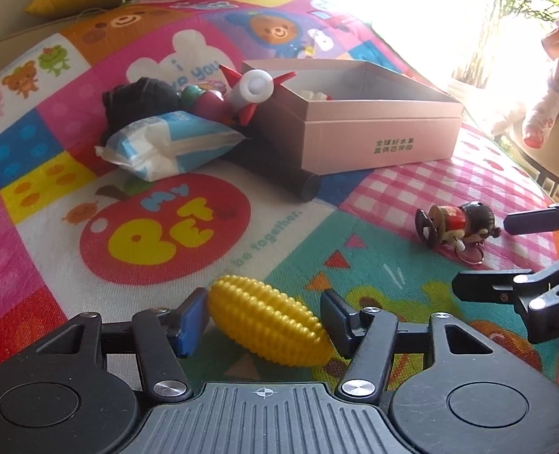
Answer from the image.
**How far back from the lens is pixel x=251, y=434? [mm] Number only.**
50

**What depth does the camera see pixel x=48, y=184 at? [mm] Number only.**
260

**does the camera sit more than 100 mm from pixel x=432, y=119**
Yes.

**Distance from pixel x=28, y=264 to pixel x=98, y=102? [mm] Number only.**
263

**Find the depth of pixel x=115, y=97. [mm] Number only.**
286

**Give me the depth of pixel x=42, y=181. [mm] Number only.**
266

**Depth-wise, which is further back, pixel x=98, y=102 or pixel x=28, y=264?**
pixel x=98, y=102

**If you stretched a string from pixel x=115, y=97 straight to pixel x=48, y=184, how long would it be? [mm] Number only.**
115

